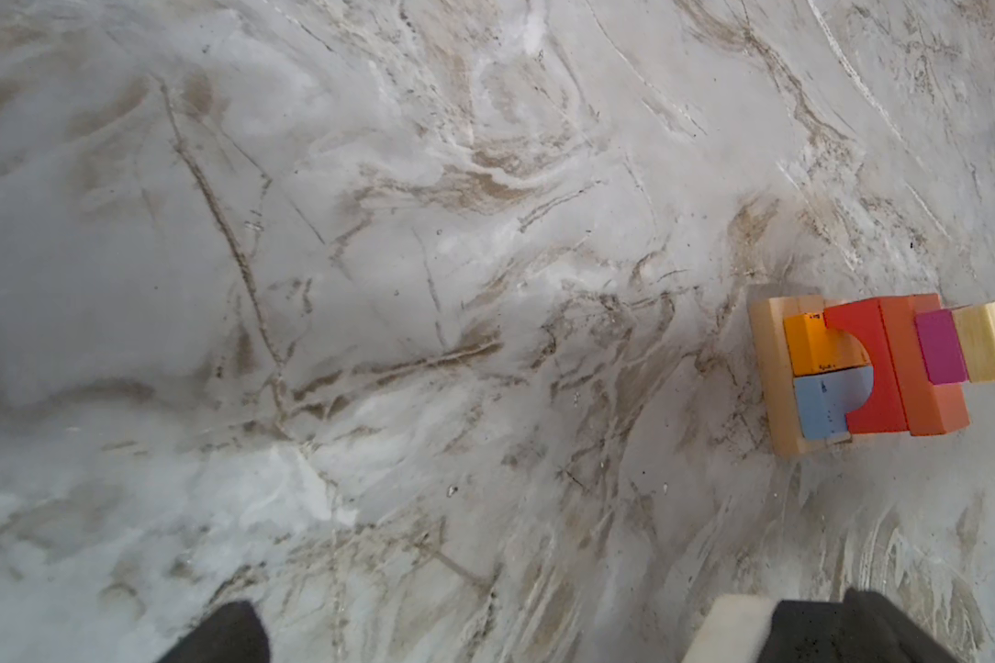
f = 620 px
What forward advance puts the fingertips level with the orange block at column 935, row 407? -> approximately 16.2 centimetres
Does aligning the hand with the orange block at column 935, row 407 involve moving right? Answer yes or no. -> yes
how far do the fingers have to go forward to get to the magenta block at column 935, row 327 -> approximately 17.6 centimetres
How far are you from the long red-orange block at column 855, row 319? Measure from the fingertips. -> approximately 26.2 centimetres
How far to the left or right of where the gripper is pointing is the magenta block at column 935, row 327? -> 17.1 centimetres to the right
